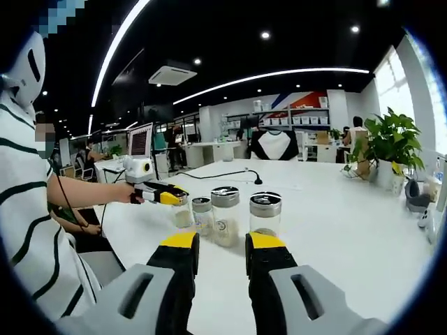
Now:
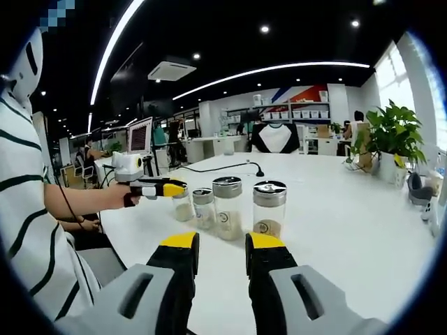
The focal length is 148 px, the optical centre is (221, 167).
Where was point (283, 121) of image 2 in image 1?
[283, 127]
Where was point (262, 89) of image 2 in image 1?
[262, 95]
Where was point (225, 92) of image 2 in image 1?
[225, 97]
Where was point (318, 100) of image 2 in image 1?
[317, 106]
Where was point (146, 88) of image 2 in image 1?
[147, 92]
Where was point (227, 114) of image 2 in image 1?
[227, 120]
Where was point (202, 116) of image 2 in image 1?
[202, 121]
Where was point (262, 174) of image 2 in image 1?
[261, 182]
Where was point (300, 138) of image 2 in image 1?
[299, 144]
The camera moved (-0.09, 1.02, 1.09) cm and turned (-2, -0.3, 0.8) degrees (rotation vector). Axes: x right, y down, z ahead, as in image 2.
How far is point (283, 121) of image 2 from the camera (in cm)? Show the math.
Same point in image 1: (283, 127)
Lens distortion: too large to triangulate
Depth by eye ~ 453.5 cm
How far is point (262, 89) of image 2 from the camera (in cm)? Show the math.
Same point in image 1: (262, 95)
Lens distortion: too large to triangulate
Depth by eye ~ 480.0 cm
